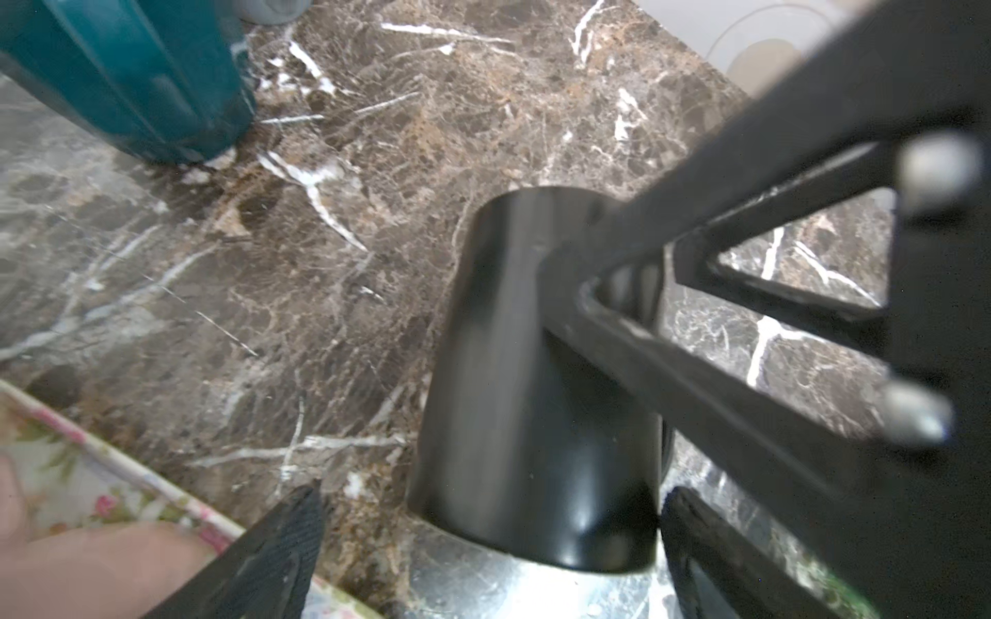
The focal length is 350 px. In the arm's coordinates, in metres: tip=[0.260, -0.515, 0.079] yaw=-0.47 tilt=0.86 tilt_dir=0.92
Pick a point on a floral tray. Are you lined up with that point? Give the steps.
Floral tray: at (84, 484)
Spot straight below the gripper: (491, 504)
Offset right in the image ≈ -0.136 m
Offset up in the image ≈ 0.003 m
Image right, in the arm's axes = (cos(yaw), sin(yaw)) = (cos(-0.47), sin(-0.47)) = (0.892, -0.453)
Image up, in the arm's axes = (-sin(yaw), cos(yaw)) = (0.453, 0.892)
Move = offset right · image right + offset up · image up = -0.136 · (0.892, -0.453) + 0.003 · (0.453, 0.892) = (-0.120, 0.064) m
Goal = tip + move = (0.260, -0.515) + (-0.120, 0.064) = (0.140, -0.451) m
Length of the move = √((-0.120)² + 0.064²) = 0.136 m
Lined up (within 0.02 m)? 0.136 ≥ 0.02, so no
